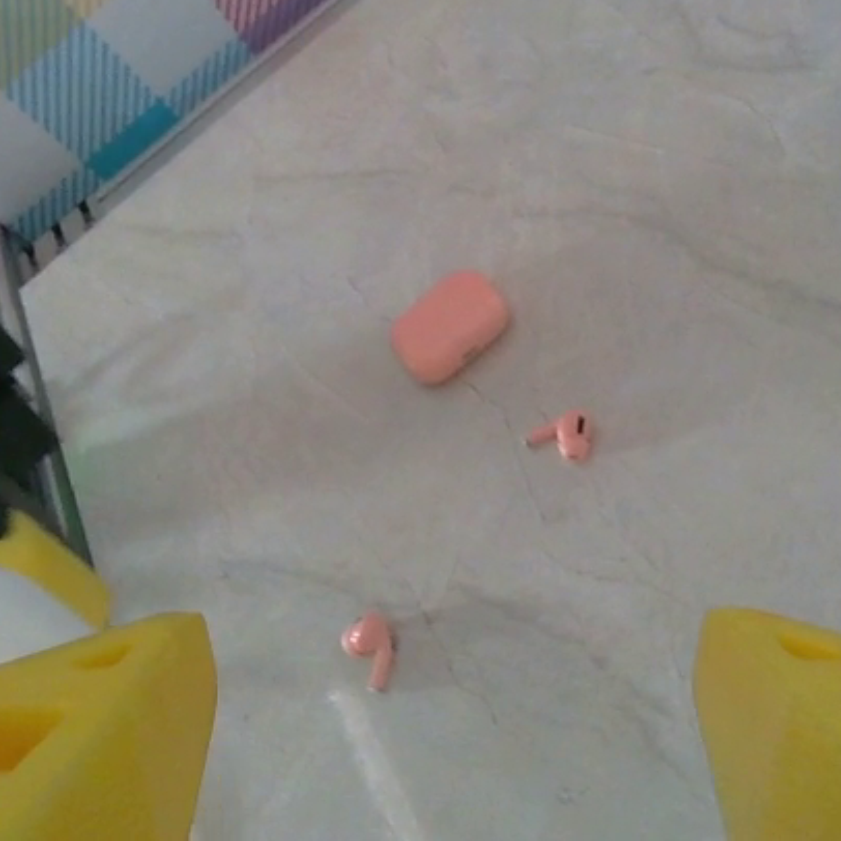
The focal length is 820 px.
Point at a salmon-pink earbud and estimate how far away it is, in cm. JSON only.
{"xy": [369, 639], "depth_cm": 35.2}
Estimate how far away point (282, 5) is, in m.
0.700
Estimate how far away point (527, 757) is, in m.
0.311
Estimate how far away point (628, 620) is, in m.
0.319
